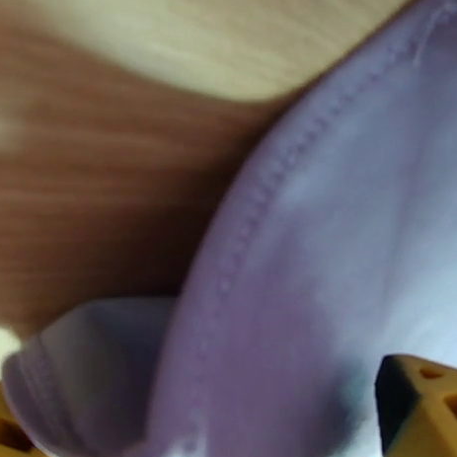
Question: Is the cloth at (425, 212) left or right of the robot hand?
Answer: From the hand's current position, the cloth at (425, 212) is to the right.

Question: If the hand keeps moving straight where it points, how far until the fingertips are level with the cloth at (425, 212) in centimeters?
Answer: Looking down the gripper's axis, the fingertips are behind the cloth at (425, 212) by 2.4 centimetres.

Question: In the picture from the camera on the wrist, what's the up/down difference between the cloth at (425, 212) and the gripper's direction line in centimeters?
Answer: According to the wrist camera, the cloth at (425, 212) sits relative to the claw's center line at 3.0 centimetres up.

